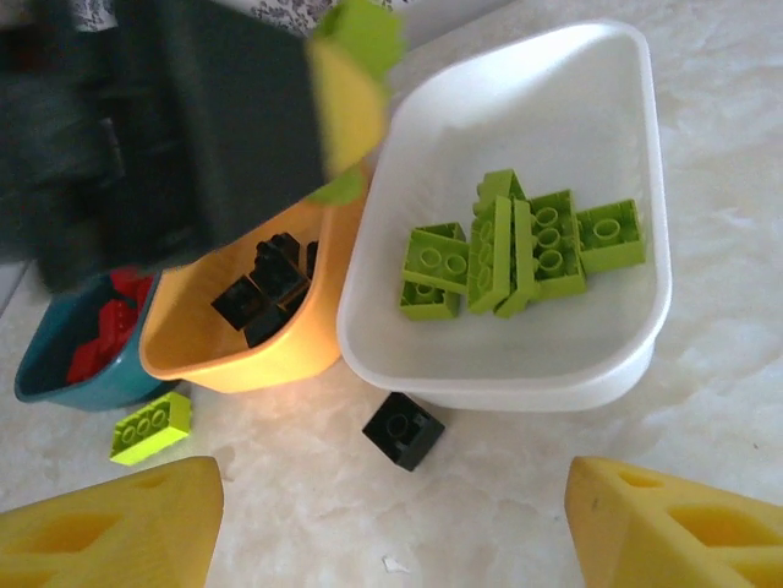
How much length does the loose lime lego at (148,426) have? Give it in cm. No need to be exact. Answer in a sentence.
The physical length of the loose lime lego at (148,426) comes to roughly 7 centimetres.
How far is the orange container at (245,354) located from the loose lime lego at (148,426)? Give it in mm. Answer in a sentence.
The distance separating the orange container at (245,354) and the loose lime lego at (148,426) is roughly 148 millimetres.
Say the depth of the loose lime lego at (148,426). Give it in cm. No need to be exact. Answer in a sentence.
Looking through the camera, the loose lime lego at (148,426) is about 37 centimetres away.
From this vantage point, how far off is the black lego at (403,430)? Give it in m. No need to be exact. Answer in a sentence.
The estimated depth of the black lego at (403,430) from the camera is 0.26 metres.
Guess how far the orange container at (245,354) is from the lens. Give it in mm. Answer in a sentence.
From the lens, the orange container at (245,354) is about 284 millimetres away.
